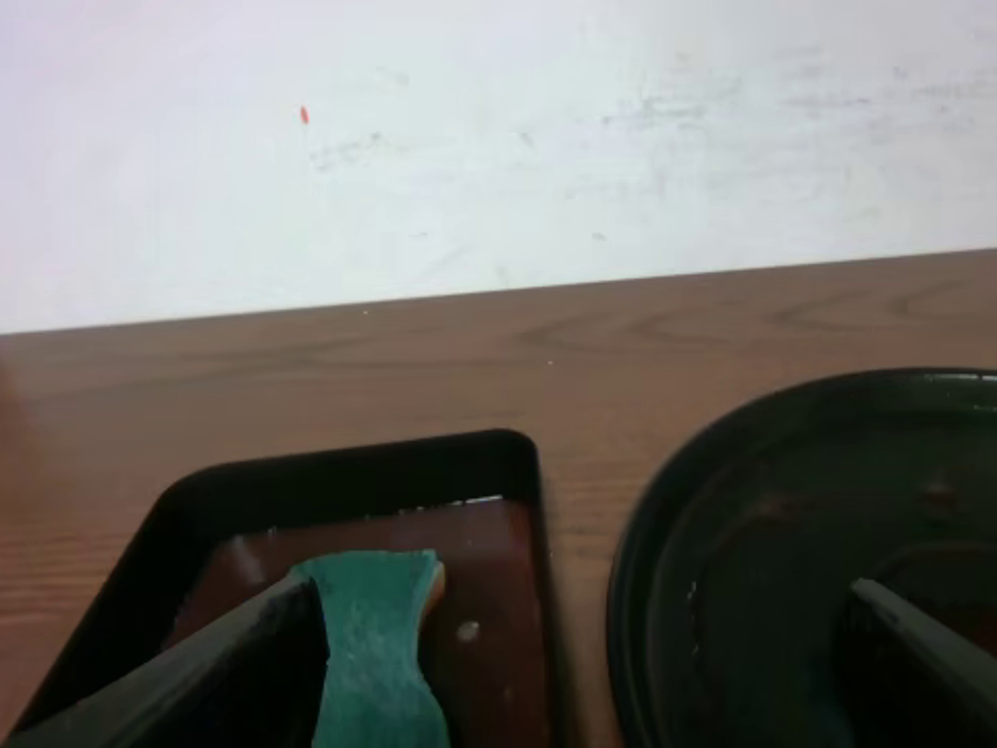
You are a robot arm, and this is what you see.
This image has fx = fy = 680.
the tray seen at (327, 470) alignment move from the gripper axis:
left 13 cm / down 13 cm
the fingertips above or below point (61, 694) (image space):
above
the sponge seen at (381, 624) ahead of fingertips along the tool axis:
13 cm
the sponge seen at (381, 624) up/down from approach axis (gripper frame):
down 14 cm
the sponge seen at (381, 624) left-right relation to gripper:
left
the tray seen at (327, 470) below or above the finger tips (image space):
above
